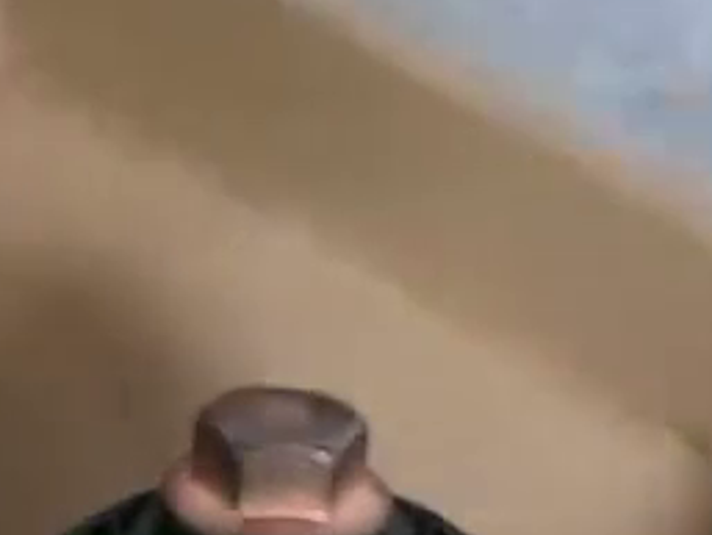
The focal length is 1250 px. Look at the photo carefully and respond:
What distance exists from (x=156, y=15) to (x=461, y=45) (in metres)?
0.070

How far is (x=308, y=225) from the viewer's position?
0.195m

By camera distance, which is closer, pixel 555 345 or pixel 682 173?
pixel 555 345

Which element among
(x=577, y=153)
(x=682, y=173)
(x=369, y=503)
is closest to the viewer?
(x=369, y=503)

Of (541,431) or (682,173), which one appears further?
(682,173)

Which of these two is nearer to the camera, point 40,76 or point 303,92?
point 303,92

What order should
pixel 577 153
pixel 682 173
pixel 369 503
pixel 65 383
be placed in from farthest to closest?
pixel 682 173 → pixel 65 383 → pixel 577 153 → pixel 369 503

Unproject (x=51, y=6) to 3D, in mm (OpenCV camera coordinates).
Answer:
(-45, -38, 183)

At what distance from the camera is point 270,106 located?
0.177m

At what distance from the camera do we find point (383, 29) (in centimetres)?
15.9

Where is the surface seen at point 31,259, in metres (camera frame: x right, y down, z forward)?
(-0.049, -0.001, 0.189)

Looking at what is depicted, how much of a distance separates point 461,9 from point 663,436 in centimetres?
8.7

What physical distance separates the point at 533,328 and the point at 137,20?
73 millimetres

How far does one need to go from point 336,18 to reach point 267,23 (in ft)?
0.035

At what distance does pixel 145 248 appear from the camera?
0.193 meters

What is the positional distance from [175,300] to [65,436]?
2.7 centimetres

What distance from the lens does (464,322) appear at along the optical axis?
195mm

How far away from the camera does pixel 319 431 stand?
11.3cm

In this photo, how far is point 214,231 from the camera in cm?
19.7

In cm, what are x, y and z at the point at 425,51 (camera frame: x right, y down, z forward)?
(0.9, -2.7, 15.8)

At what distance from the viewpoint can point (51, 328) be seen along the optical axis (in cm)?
18.5

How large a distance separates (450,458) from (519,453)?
0.011m

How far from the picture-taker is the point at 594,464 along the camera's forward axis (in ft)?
0.625
